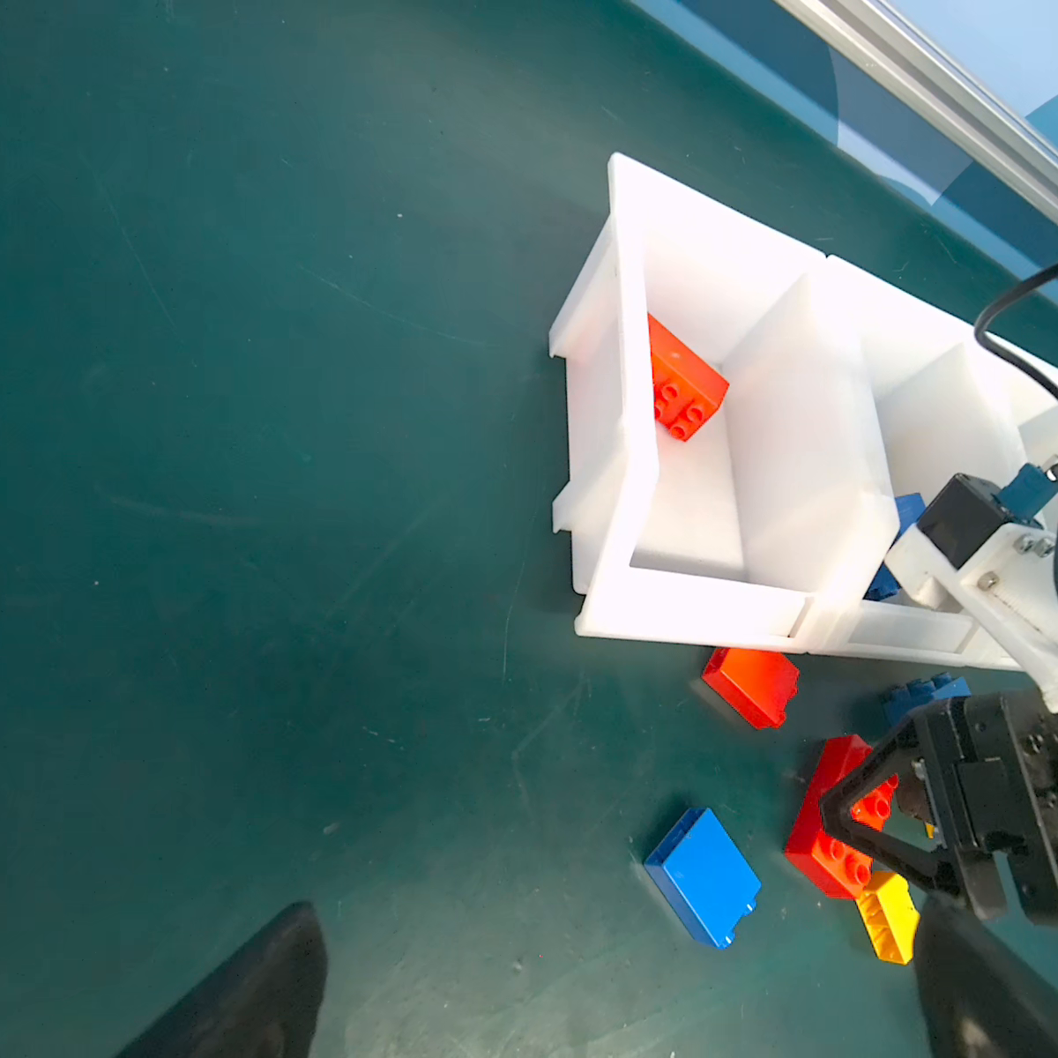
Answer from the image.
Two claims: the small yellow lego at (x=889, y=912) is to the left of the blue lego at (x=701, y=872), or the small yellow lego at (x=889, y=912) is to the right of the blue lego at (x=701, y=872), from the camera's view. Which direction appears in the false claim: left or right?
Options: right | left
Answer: left
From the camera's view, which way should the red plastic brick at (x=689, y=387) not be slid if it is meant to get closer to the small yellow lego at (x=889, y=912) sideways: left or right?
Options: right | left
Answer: left
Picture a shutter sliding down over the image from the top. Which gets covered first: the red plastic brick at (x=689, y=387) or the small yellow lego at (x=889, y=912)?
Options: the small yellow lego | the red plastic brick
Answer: the red plastic brick
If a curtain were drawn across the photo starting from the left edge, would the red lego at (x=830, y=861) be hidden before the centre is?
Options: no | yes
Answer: no
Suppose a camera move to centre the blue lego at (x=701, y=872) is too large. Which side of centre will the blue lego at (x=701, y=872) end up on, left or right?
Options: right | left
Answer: left
